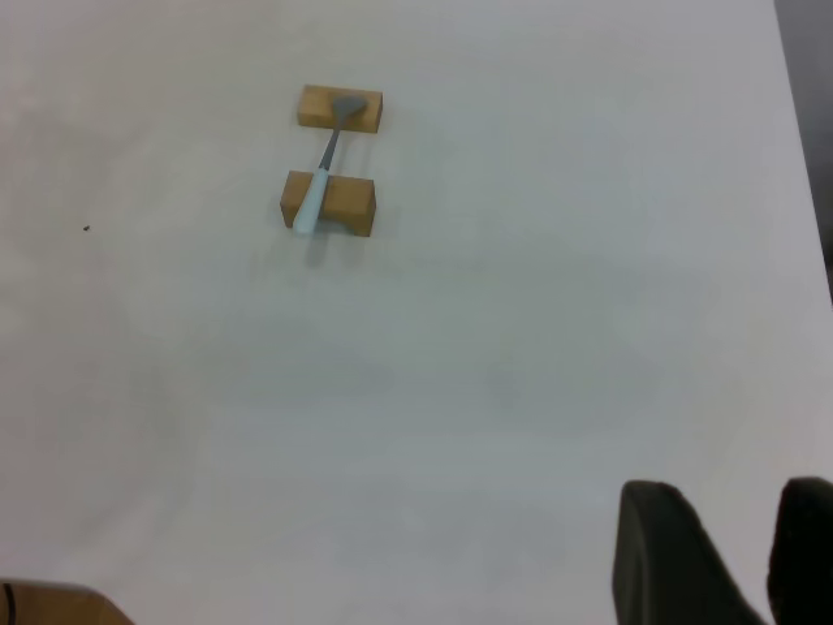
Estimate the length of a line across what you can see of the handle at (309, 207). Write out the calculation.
True span ≈ 4.9 cm
Endpoints: (301, 234), (322, 168)
Span in pixels = √((322 - 301)² + (234 - 168)²) = 69 px
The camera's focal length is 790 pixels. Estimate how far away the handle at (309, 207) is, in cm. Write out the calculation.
Distance from the camera = focal length · true span / span in pixels = 790 · 4.9 / 69 = 56.1 cm
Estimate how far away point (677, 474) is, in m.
0.480
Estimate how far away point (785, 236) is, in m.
0.563
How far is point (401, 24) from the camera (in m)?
0.673
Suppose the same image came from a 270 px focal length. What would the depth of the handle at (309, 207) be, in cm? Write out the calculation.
Distance from the camera = focal length · true span / span in pixels = 270 · 4.9 / 69 = 19.2 cm
